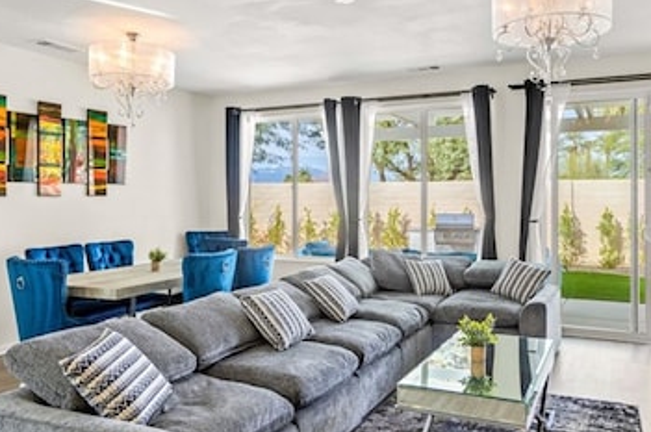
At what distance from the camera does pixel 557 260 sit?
5.86 metres

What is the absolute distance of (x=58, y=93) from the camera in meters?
5.86

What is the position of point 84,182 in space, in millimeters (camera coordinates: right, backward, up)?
(-2564, -6118, 360)

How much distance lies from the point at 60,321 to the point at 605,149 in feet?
17.3

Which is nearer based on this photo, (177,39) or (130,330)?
(130,330)

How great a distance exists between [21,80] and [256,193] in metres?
3.17

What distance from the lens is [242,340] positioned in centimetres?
335

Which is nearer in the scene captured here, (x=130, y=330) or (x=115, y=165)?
(x=130, y=330)

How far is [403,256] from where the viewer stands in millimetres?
5608

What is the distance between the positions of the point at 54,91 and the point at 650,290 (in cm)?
632

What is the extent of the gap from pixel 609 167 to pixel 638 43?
1.29 meters

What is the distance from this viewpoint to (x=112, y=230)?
6.45 metres

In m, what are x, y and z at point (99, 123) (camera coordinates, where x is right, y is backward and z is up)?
(-2.47, -6.26, 1.02)

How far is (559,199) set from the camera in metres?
5.85

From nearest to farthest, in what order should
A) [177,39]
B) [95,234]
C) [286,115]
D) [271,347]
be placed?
[271,347] < [177,39] < [95,234] < [286,115]

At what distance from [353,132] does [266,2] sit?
111 inches

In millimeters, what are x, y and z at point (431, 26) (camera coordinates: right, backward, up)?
(883, -4558, 1571)

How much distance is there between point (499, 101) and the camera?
5.98 metres

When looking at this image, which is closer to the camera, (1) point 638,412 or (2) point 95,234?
(1) point 638,412

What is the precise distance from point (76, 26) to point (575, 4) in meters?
3.83

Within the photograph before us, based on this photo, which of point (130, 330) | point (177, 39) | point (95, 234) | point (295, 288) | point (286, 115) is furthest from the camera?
point (286, 115)

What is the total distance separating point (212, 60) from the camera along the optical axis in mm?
5779

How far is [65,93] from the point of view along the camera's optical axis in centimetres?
593
